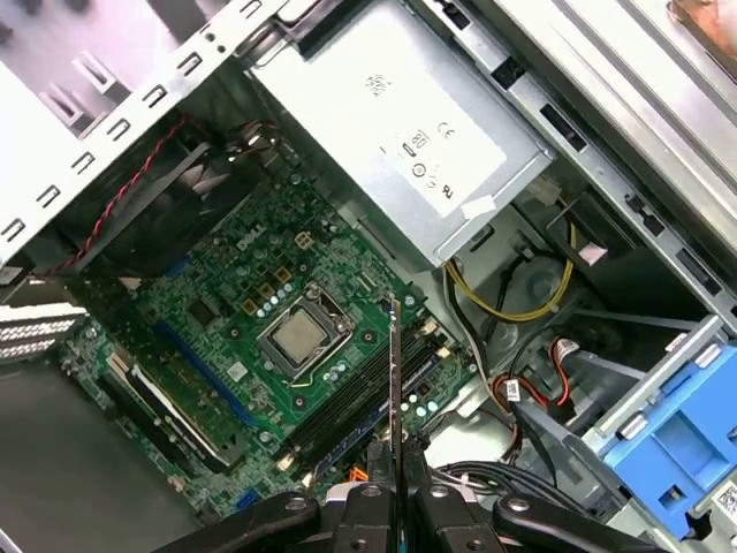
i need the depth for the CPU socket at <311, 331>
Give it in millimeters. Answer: I'd say 354 mm.
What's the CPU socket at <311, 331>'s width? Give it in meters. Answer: 0.048 m, roughly.
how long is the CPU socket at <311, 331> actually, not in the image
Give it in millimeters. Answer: Maybe 68 mm.
